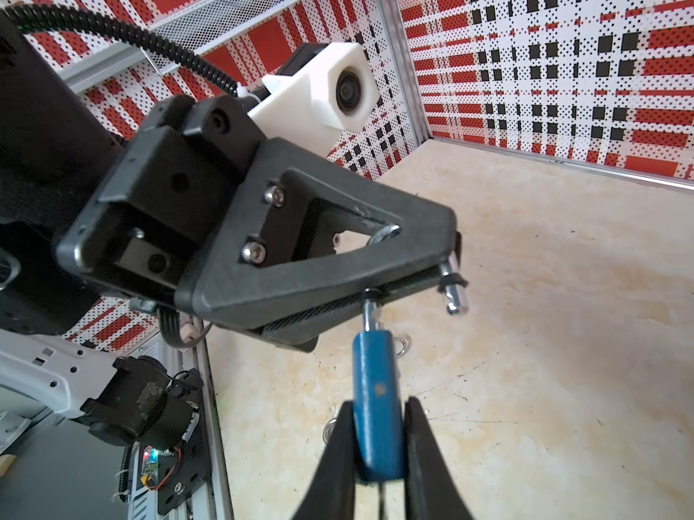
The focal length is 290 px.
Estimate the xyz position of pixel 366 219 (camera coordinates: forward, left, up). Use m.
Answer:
(0.114, -0.009, 0.015)

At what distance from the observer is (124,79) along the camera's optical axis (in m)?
0.531

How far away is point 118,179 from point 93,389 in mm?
383

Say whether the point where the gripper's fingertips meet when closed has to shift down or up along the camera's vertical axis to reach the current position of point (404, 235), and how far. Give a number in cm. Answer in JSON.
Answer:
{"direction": "up", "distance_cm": 5.6}

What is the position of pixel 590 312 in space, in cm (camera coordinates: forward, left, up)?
(32.3, -29.2, -5.9)

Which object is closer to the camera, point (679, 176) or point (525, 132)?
point (679, 176)

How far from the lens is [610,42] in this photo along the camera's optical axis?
38.4 centimetres

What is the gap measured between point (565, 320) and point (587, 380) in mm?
70

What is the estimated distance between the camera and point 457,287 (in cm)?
7.7

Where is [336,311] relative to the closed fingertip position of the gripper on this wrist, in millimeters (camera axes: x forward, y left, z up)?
(9, 12, 32)

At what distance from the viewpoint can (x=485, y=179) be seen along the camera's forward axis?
1.863 ft

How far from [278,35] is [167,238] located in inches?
25.87

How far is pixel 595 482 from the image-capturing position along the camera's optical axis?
23.6 centimetres

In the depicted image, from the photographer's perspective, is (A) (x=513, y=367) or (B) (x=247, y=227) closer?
(B) (x=247, y=227)

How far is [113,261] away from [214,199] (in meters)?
0.034

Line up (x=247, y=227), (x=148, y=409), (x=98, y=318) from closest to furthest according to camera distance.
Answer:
(x=247, y=227) → (x=148, y=409) → (x=98, y=318)

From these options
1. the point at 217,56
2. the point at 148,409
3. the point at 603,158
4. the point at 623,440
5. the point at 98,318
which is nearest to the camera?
the point at 623,440

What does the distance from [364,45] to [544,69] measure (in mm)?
401

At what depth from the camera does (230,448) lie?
429 mm

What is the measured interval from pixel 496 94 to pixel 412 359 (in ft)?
1.804

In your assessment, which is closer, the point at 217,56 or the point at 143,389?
the point at 143,389

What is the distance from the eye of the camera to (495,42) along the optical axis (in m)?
0.525

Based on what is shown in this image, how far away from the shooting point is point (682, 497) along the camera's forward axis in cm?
20.8

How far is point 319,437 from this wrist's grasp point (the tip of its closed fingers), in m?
0.329

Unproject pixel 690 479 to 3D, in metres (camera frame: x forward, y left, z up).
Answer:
(0.211, -0.277, -0.166)

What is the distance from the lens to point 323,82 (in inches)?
5.48

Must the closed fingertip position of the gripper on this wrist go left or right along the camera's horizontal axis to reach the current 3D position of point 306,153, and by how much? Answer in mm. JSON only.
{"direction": "left", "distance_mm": 23}
